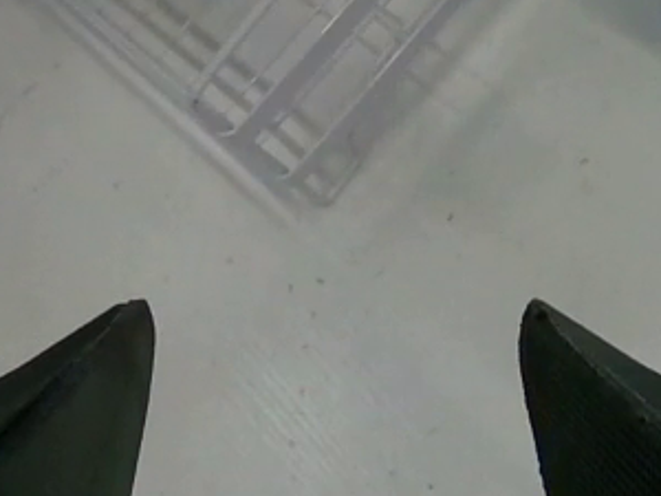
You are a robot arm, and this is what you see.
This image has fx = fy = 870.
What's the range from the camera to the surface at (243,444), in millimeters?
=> 412 millimeters
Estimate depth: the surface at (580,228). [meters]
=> 0.381 meters
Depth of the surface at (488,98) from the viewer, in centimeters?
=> 41.2 centimeters
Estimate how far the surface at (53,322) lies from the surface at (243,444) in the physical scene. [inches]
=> 5.1 inches
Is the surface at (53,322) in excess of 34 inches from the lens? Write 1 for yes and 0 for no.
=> 0
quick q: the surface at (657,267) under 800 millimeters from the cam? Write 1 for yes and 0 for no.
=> 1
